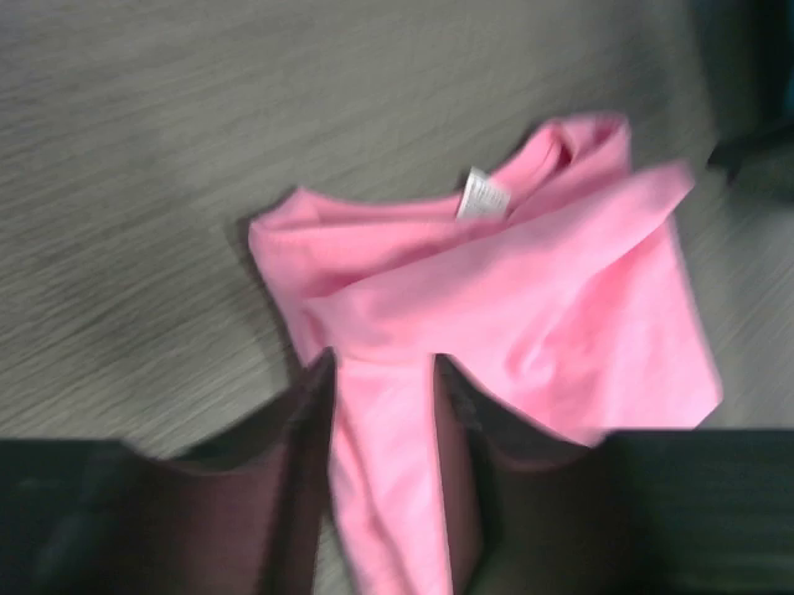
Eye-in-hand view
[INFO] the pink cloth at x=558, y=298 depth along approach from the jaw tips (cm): 7.7
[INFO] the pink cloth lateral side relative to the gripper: right
